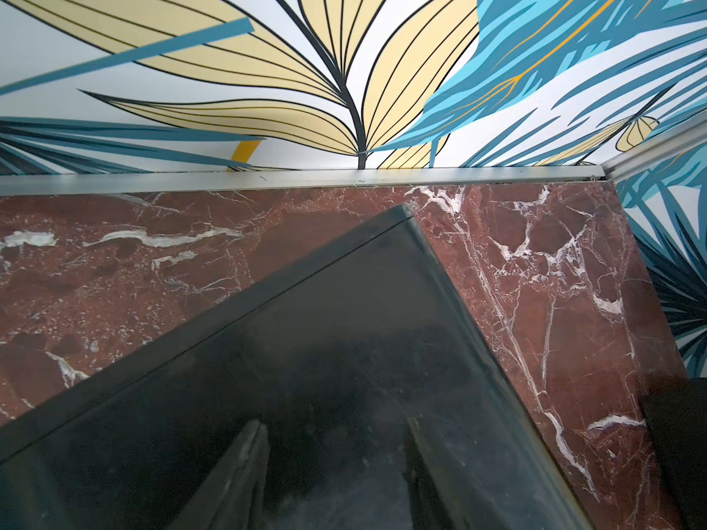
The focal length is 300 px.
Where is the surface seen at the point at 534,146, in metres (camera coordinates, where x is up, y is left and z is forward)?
(0.165, -0.267, 0.461)

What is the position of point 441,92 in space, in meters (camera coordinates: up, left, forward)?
(0.161, -0.086, 0.301)

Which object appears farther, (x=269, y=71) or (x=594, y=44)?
(x=594, y=44)

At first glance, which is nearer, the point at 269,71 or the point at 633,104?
the point at 269,71

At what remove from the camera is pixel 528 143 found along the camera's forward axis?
45.3cm

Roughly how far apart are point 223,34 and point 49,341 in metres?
0.255

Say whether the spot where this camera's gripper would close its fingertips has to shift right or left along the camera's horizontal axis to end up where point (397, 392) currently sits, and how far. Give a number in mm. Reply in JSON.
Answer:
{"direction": "right", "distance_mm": 23}

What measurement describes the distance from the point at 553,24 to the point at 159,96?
329 mm

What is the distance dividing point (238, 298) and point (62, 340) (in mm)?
230

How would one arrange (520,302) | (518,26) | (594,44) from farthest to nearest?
(520,302) > (594,44) > (518,26)

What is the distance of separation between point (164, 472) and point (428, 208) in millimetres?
367

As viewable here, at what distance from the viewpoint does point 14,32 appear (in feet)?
0.520

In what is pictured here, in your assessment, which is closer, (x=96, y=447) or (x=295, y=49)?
(x=96, y=447)

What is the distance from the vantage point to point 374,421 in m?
0.114

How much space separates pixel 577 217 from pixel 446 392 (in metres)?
0.509

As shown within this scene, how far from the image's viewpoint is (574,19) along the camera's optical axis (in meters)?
0.263

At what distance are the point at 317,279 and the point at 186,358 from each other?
0.052 metres

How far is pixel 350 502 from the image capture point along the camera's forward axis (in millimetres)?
104

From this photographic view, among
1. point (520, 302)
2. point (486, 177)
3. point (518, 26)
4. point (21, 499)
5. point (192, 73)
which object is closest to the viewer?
point (21, 499)

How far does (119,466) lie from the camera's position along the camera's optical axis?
82 mm

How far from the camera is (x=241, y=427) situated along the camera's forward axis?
0.313ft

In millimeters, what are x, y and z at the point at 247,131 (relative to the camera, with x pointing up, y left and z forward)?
(120, 102, 278)

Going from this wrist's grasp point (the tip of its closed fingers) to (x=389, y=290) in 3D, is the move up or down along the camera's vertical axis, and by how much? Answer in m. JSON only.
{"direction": "up", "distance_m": 0.040}

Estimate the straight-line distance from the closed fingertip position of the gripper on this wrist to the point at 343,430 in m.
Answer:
0.014

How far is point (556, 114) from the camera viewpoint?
0.394 m

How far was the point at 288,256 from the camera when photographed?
310mm

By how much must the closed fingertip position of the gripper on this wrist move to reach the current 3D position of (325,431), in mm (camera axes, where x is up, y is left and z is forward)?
(-6, 4, 10)
